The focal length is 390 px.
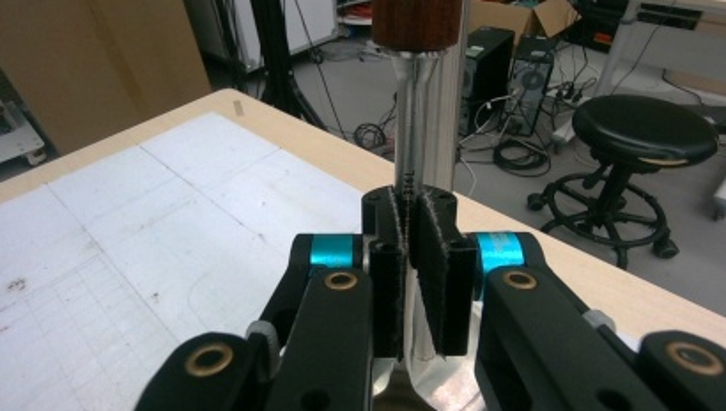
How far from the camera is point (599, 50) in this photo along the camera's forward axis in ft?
7.761

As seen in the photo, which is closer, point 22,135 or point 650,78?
point 22,135

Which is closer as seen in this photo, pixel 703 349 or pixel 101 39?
pixel 703 349

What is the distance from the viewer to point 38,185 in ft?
1.785

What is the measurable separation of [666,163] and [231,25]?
133.7cm

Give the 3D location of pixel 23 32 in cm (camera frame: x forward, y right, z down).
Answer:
(140.9, -123.7, -63.1)

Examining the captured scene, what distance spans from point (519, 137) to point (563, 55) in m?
1.038

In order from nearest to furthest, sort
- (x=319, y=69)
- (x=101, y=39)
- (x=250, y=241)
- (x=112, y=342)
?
(x=112, y=342) → (x=250, y=241) → (x=101, y=39) → (x=319, y=69)

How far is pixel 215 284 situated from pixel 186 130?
343 millimetres

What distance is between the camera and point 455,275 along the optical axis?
3.14 inches

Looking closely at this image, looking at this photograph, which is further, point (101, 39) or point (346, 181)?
point (101, 39)

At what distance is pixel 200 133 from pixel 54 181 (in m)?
0.206

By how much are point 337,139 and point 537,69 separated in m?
1.253

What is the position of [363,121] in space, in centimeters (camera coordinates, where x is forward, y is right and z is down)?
(186.5, 0.5, -40.7)

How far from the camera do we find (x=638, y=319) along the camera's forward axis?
33.0 cm

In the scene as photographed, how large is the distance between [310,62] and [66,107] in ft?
4.446

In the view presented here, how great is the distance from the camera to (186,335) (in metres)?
0.344

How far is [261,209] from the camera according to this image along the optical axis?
1.531 feet

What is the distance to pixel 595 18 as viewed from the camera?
91.52 inches

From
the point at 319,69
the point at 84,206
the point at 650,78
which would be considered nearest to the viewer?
the point at 84,206

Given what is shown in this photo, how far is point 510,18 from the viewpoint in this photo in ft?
7.103

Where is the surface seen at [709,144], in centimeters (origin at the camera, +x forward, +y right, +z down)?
(83.0, 75.9, -13.4)

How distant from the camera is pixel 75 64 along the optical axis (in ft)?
5.071
